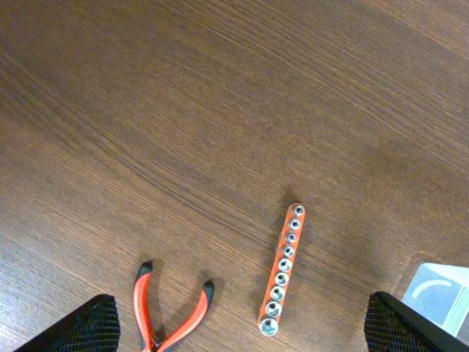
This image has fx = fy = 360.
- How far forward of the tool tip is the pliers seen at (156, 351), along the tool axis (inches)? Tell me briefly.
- Close to 6.1in.
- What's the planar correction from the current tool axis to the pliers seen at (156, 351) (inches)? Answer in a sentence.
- It needs 3.1in to the left and 8.1in down.
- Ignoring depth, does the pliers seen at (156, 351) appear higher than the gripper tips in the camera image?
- No.
